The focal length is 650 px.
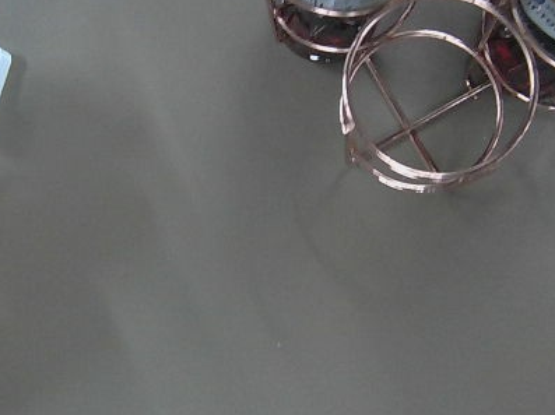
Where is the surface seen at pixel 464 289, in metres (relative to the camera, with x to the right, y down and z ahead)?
(0.114, 0.050, 0.399)

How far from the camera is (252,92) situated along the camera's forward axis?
41.6cm

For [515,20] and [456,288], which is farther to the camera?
[456,288]

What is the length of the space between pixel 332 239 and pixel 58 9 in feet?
0.783

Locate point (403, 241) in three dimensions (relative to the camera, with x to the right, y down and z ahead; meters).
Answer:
(0.078, 0.021, 0.404)

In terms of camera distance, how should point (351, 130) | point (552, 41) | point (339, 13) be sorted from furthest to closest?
point (351, 130)
point (339, 13)
point (552, 41)

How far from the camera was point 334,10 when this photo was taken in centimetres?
33.6

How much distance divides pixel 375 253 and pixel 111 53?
216mm

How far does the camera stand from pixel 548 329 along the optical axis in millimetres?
394

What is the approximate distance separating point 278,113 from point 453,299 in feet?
0.517

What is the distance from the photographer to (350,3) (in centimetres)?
32.8

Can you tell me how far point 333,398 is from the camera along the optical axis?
403 mm

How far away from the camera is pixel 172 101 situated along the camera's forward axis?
42.0 centimetres

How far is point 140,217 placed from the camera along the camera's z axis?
0.419m

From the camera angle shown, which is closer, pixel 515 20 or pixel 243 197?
pixel 515 20

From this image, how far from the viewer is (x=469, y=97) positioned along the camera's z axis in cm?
40.2

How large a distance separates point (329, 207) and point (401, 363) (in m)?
0.104

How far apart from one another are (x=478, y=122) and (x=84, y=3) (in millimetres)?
269

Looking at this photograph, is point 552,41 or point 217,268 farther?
point 217,268

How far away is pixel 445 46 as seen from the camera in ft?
1.333

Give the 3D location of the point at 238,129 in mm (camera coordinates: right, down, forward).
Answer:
(-25, -50, 416)

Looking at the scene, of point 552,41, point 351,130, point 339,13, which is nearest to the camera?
point 552,41

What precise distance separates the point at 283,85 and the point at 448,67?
0.342 ft
